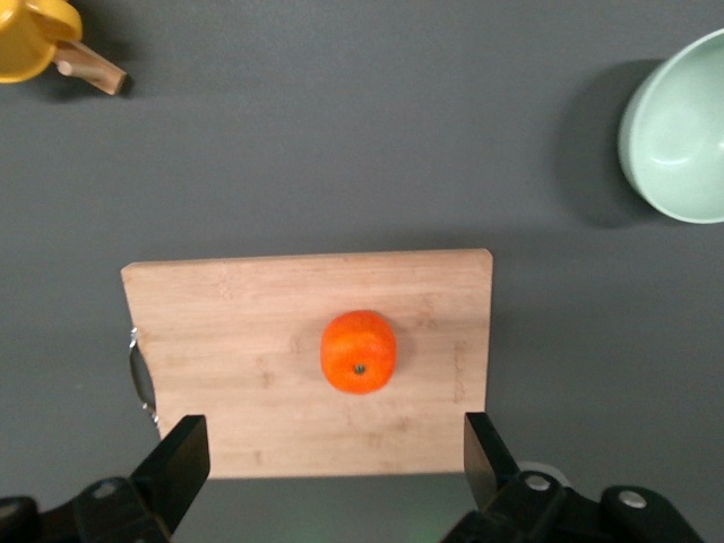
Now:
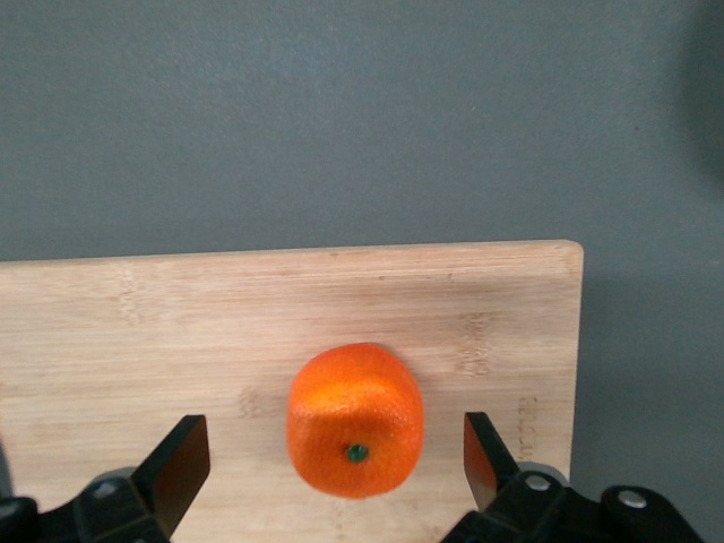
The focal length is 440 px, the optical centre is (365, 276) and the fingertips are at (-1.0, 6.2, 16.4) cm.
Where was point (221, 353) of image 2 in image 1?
[278, 316]
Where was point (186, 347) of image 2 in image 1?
[257, 313]
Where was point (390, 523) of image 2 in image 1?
[379, 414]
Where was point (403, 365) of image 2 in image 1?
[385, 323]
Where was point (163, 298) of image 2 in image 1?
[244, 284]
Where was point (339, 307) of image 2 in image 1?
[349, 289]
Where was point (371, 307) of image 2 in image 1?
[367, 289]
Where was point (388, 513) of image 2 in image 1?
[377, 408]
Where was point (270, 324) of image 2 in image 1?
[308, 299]
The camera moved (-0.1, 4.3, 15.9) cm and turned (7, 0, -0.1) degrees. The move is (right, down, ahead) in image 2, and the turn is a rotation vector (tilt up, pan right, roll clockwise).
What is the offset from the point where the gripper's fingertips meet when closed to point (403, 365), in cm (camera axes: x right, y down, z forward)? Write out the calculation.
In image 1: (385, 323)
Lens distortion: small, but there's too little parallax to triangulate reliably
Depth by eye ≈ 22.7 cm
Right of the camera = (x − centre x) × depth ÷ focal length = (403 − 365) × 22.7 ÷ 440 = 2.0 cm
Down from the camera = (y − centre y) × depth ÷ focal length = (365 − 276) × 22.7 ÷ 440 = 4.6 cm
From the fingertips = (right, down, depth) − fingertips = (2.0, 4.6, 22.7) − (-1.0, 6.2, 16.4) = (3.0, -1.6, 6.3) cm
Between the fingers? no
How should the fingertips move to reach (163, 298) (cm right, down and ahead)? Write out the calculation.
In image 1: (244, 284)
Lens distortion: small
Corrected for the turn = (244, 284) rotated by (-7, 0, 0.1) degrees = (243, 338)
Shift in x = 243 − 163 = 80 px
Pixels from centre = 243 − 365 = -122 px
Depth = (focal length × move right − pixels from centre × move ahead) ÷ shift = (440 × (-0.1) − (-122) × 15.9) ÷ 80 = (-44 − (-1939.8)) ÷ 80 = 1895.8 ÷ 80 = 23.7 cm
Right of the camera = (x − centre x) × depth ÷ focal length = (163 − 365) × 23.7 ÷ 440 = -10.9 cm
Down from the camera = (y − centre y) × depth ÷ focal length = (298 − 276) × 23.7 ÷ 440 = 1.2 cm
From the fingertips = (right, down, depth) − fingertips = (-10.9, 1.2, 23.7) − (-1.0, 6.2, 16.4) = (-9.9, -5.0, 7.3) cm
Between the fingers? no
